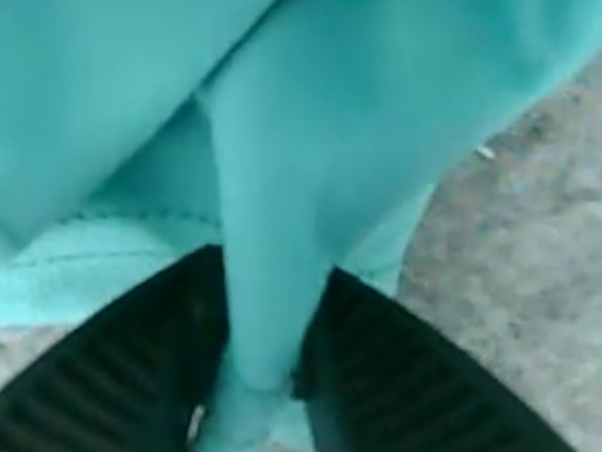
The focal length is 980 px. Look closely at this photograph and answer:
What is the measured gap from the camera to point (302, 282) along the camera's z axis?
11.9 centimetres

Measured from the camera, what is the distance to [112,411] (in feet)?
0.33

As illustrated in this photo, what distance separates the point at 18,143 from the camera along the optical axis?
108 millimetres

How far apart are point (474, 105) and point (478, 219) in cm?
3.6

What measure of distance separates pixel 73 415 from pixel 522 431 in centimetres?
4.4

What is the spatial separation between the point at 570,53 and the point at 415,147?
0.02m

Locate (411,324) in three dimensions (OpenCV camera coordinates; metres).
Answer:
(0.013, 0.011, 0.115)

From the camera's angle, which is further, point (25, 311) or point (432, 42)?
point (25, 311)

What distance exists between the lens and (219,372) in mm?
127

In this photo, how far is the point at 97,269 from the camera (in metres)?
0.14

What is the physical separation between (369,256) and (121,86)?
4.8 centimetres

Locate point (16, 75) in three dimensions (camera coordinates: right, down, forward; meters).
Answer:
(-0.030, -0.016, 0.104)

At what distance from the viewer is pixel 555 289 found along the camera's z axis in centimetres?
15.7

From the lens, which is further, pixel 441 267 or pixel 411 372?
pixel 441 267

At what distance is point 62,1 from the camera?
0.10 metres

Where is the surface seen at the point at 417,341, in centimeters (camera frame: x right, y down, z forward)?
(1.3, 1.3, 11.2)

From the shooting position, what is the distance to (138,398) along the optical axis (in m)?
0.10

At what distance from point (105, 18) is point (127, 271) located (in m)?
0.04

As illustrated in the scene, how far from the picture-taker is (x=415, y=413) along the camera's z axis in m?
0.10

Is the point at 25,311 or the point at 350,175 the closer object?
the point at 350,175

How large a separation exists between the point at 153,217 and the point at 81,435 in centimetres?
3.9
